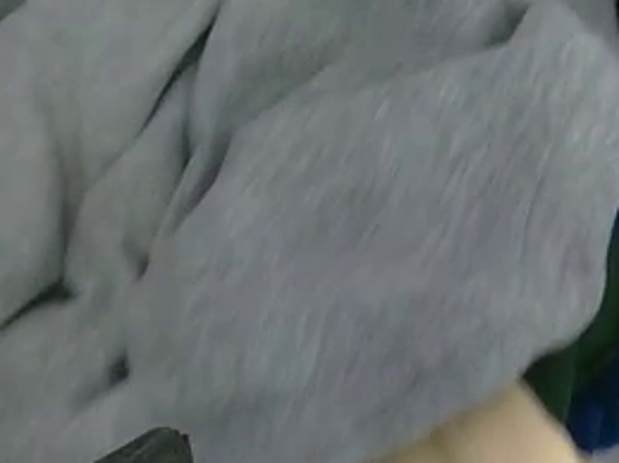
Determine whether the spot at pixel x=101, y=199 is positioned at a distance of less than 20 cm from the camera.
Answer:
no
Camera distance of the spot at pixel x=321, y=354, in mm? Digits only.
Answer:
201
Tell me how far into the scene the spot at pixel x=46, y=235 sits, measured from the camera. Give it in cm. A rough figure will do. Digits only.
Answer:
28
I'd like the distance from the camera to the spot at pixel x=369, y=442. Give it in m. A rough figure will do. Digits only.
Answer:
0.19
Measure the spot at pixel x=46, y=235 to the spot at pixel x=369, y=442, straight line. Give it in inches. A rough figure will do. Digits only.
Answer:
5
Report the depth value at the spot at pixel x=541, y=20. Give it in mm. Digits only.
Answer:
221
